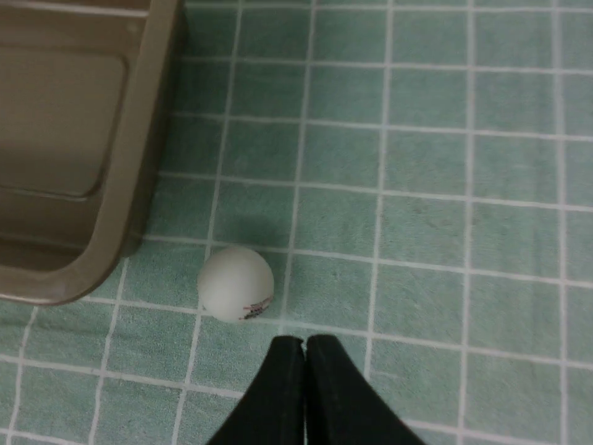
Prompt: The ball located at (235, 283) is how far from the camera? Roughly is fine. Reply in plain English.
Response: The z-distance from the camera to the ball located at (235, 283) is 28 centimetres.

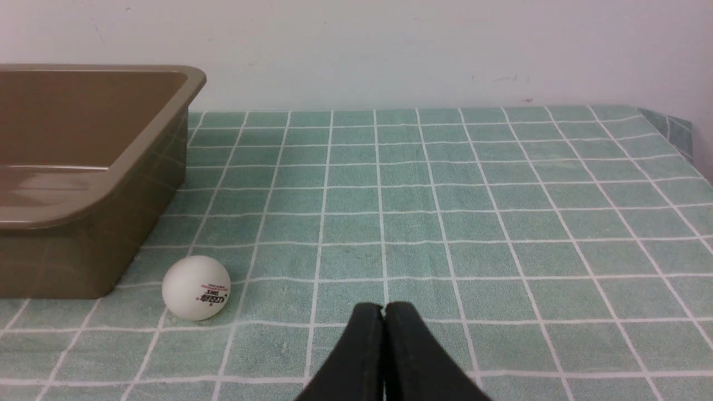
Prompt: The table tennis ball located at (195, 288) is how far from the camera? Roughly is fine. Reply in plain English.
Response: The z-distance from the camera to the table tennis ball located at (195, 288) is 30 centimetres.

